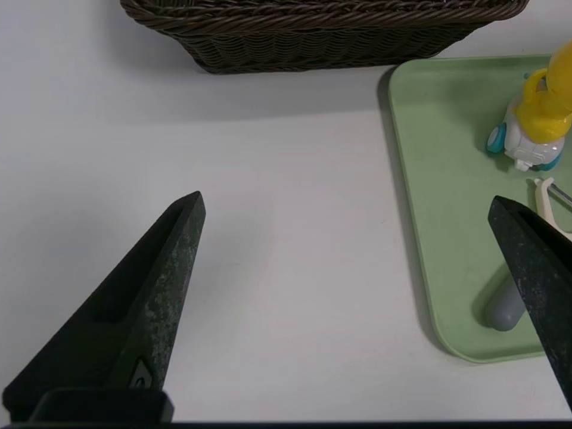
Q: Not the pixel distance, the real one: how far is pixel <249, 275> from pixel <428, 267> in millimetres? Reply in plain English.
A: I get 142 mm.
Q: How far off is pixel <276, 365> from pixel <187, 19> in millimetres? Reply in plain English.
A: I get 245 mm.
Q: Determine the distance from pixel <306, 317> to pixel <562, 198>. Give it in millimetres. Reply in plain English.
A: Close to 246 mm.
